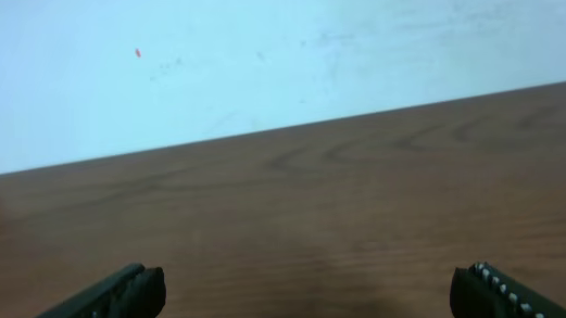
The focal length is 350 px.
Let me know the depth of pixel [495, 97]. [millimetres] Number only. 593
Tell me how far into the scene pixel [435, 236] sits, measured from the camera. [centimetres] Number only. 39.1
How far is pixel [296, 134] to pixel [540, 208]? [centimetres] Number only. 36.5
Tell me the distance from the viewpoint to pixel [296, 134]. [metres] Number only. 0.602
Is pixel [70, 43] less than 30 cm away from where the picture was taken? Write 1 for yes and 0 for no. 0
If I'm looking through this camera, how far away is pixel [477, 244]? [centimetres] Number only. 37.3
